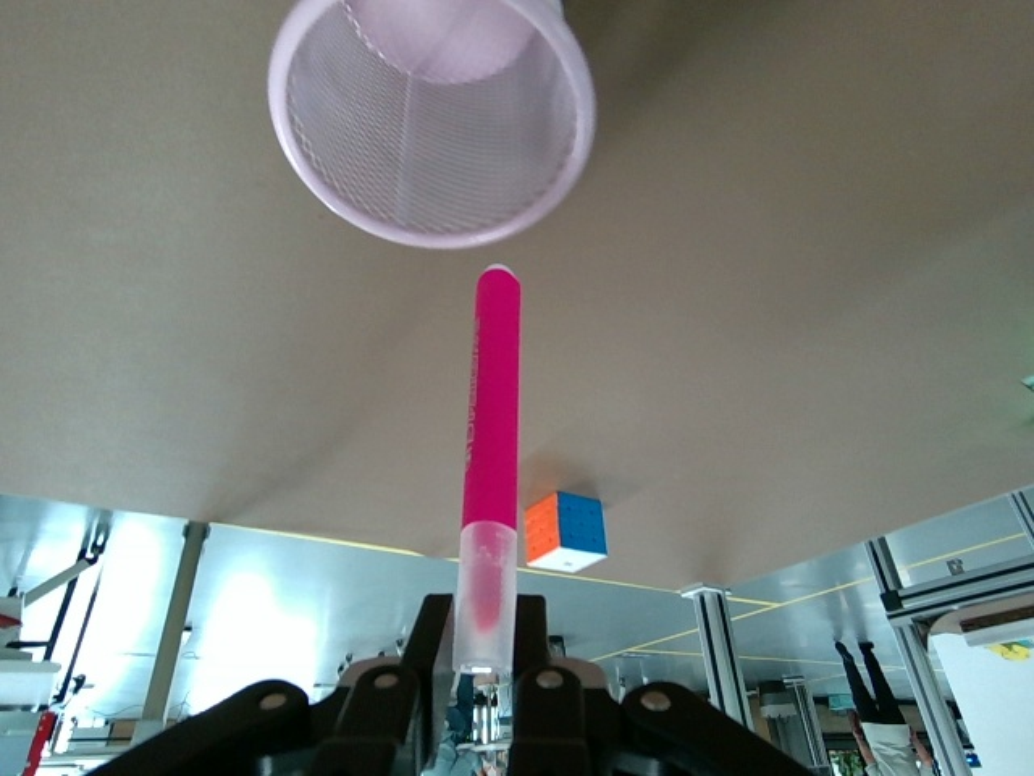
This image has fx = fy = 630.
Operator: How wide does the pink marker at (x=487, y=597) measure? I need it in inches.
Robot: 0.5
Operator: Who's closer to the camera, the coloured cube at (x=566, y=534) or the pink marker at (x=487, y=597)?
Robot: pink marker
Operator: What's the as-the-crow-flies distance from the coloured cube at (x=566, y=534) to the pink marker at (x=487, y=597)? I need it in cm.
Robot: 48.9
